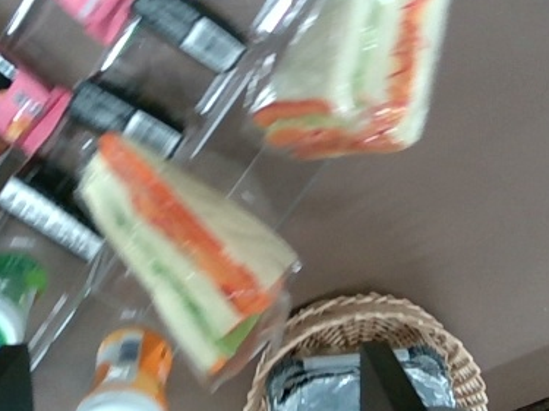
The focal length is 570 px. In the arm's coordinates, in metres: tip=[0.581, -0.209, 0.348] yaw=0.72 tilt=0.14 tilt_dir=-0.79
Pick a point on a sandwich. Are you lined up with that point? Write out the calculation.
Sandwich: pixel (211, 266)
Where the gripper would land: (222, 109)
Offset right in the picture ≈ -0.003 m
Offset up in the picture ≈ -0.038 m
Picture right, in the arm's axes = (cos(yaw), sin(yaw)) = (cos(0.72), sin(0.72)) = (0.752, 0.659)
Picture up, in the arm's axes = (-sin(yaw), cos(yaw)) = (-0.659, 0.752)
Move = offset right * picture right + offset up * picture up = -0.003 * (0.752, 0.659) + (-0.038) * (-0.659, 0.752) = (0.023, -0.031) m
Target = tip + move = (0.581, -0.209) + (0.023, -0.031) = (0.604, -0.240) m
Length of the move = sqrt(0.023^2 + (-0.031)^2) = 0.039 m
Lined up (within 0.02 m)? 0.039 >= 0.02, so no
